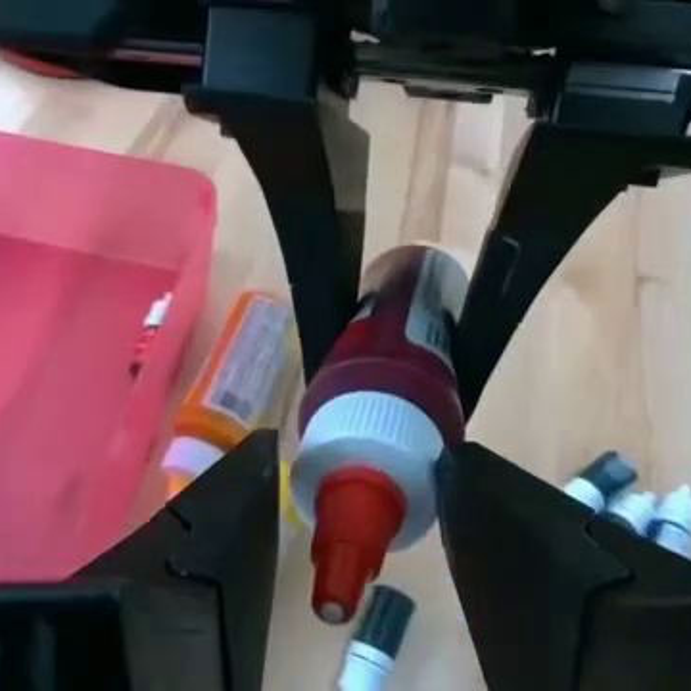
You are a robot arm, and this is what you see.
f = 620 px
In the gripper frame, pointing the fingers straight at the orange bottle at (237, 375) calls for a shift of 1.6 inches to the left and 1.9 inches down.
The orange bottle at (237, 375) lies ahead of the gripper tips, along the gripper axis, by 6.1 inches.
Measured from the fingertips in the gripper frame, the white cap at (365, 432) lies 0.0 inches to the left, 0.3 inches up and 0.1 inches back.
